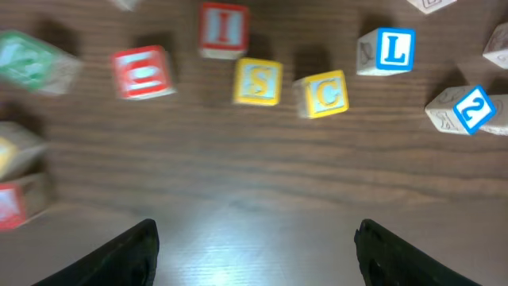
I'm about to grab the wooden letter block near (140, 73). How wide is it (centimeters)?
3.4

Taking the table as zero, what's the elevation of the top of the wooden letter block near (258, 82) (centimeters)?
3.0

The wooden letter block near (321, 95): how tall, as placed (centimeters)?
3.1

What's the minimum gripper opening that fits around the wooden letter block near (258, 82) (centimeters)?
3.2

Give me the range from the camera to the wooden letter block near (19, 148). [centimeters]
17.4

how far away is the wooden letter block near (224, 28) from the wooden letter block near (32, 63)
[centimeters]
12.3

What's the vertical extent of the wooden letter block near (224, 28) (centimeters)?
3.0

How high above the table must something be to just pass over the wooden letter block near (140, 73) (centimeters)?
3.1

